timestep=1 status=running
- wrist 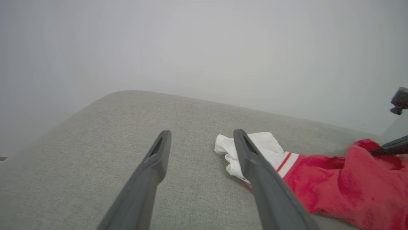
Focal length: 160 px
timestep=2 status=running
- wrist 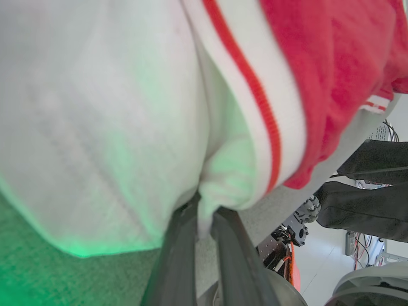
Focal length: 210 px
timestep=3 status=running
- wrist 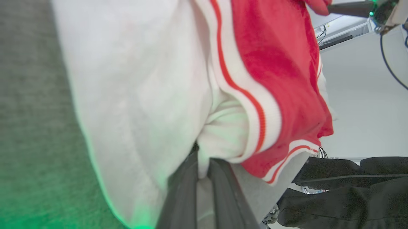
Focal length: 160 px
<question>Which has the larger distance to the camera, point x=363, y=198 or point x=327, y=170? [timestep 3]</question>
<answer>point x=327, y=170</answer>
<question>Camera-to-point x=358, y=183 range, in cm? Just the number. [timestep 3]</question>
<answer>70.2</answer>
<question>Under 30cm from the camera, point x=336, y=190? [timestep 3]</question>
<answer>no</answer>
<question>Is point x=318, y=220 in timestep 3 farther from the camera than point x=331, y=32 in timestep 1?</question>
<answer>yes</answer>
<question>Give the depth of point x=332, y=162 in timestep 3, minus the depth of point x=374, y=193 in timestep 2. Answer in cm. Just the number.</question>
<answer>22.3</answer>
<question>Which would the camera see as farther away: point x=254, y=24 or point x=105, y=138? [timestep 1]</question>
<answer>point x=254, y=24</answer>
